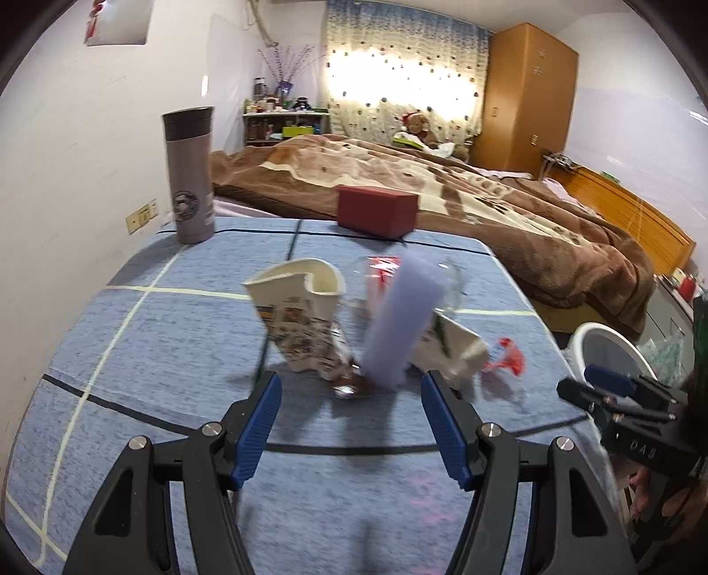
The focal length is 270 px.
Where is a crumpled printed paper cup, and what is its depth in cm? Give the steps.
Location: (300, 319)
Edge pixels: (284, 262), (340, 379)
Span in the image = √((340 - 284)² + (379 - 262)²) = 130 px
True span ≈ 9.4 cm
Depth = focal length × true span / span in the image = 270 × 9.4 / 130 = 19.5 cm
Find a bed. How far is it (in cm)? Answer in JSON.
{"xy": [509, 212], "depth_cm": 82.9}
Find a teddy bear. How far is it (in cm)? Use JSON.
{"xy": [416, 126], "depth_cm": 206.9}
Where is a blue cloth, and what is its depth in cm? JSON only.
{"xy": [132, 354], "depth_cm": 18.9}
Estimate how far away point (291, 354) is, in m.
0.205
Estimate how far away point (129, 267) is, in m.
0.287
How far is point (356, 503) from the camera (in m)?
0.135
